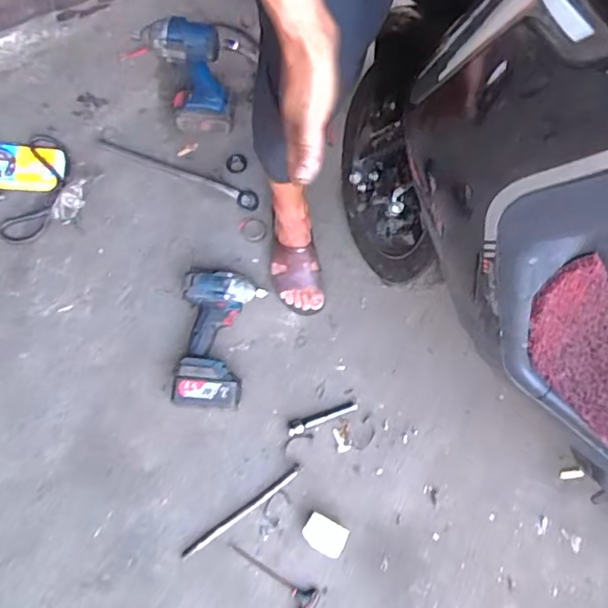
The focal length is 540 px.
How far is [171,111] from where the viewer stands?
1.075 metres

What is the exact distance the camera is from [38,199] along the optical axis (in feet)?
3.391

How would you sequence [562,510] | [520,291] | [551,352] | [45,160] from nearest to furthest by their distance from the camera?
[520,291]
[551,352]
[562,510]
[45,160]

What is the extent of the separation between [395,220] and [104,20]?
752mm

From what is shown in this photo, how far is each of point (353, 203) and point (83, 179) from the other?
1.663ft

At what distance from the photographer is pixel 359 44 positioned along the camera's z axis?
0.537 metres

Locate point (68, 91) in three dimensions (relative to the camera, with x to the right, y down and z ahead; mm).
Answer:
(-466, -421, 1066)

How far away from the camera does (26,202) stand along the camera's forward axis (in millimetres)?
1031

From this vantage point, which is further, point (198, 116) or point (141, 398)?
point (198, 116)

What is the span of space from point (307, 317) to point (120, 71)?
0.617 meters

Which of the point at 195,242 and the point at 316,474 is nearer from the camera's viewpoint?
the point at 316,474

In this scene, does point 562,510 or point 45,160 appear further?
point 45,160

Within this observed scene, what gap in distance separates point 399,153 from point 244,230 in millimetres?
360

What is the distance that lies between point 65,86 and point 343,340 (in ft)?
2.439

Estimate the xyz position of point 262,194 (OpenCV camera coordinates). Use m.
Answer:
(-0.080, -0.212, 1.039)

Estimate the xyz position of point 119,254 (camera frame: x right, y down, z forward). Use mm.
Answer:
(-351, -95, 1022)

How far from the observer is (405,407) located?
3.129 ft

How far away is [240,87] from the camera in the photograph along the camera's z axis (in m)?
1.118

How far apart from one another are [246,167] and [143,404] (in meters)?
0.487

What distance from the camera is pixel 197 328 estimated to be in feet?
3.057

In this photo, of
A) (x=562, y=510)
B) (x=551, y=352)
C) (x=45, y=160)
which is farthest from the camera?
(x=45, y=160)

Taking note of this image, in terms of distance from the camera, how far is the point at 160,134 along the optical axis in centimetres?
107.3

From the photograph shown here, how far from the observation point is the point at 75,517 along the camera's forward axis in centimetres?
91.1
